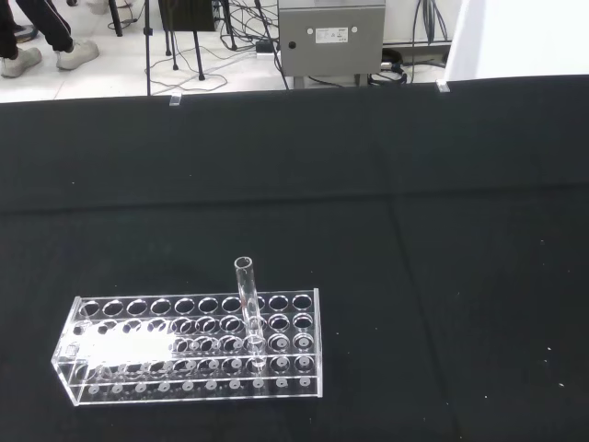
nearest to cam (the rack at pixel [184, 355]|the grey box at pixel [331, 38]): rack
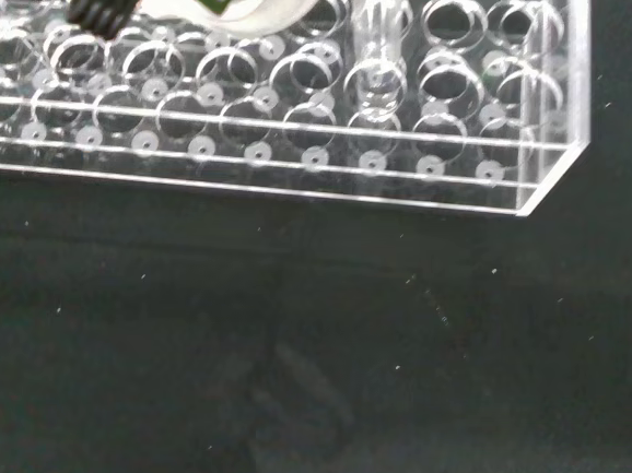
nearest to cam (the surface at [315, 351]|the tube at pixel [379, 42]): tube at pixel [379, 42]
